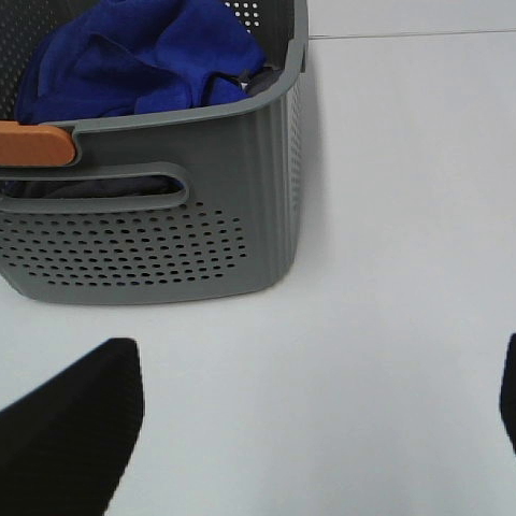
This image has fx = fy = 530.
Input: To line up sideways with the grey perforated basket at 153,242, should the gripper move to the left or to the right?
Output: Left.
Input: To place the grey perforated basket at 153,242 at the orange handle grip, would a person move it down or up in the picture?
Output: Up.
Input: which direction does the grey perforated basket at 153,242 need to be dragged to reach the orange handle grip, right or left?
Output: Left.
